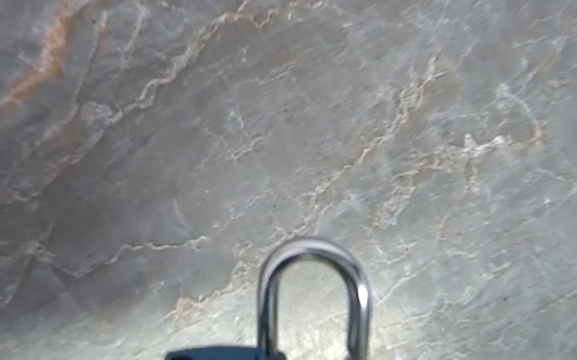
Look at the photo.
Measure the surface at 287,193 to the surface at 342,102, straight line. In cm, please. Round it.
4cm
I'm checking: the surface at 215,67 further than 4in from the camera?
yes
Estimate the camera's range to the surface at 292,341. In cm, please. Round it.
18cm
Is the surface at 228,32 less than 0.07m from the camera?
no
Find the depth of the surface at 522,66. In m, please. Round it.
0.21m
